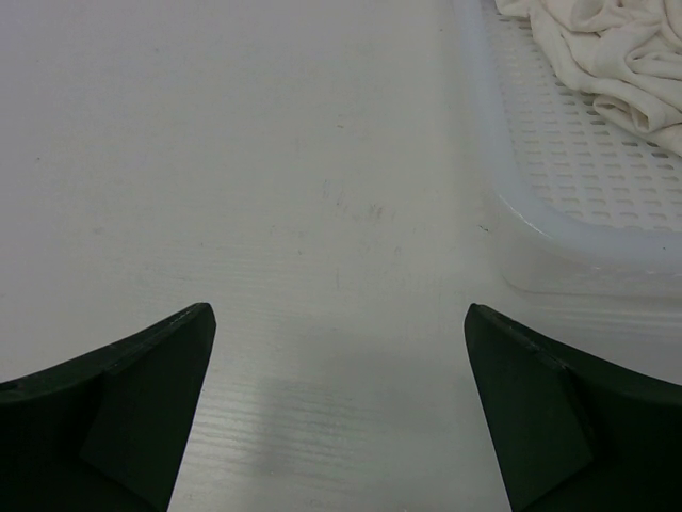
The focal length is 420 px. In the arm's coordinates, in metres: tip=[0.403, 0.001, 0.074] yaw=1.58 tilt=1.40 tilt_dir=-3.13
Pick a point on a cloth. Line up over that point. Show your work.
Cloth: pixel (614, 50)
Going straight down, the gripper lands at: (341, 368)
Error right in the image: about 0.183 m
Error up in the image: about 0.200 m
Image right, in the arm's axes = (cos(yaw), sin(yaw)) = (cos(1.58), sin(1.58)) = (-0.009, 1.000)
Image up, in the arm's axes = (-sin(yaw), cos(yaw)) = (-1.000, -0.009)
Move = error right * image right + error up * image up = 0.183 * (-0.009, 1.000) + 0.200 * (-1.000, -0.009) = (-0.202, 0.181) m
Target = tip + move = (0.403, 0.001) + (-0.202, 0.181) = (0.201, 0.182) m
Length of the move = sqrt((-0.202)^2 + 0.181^2) = 0.271 m
Lined up before the move (within 0.02 m)? 0.271 >= 0.02, so no
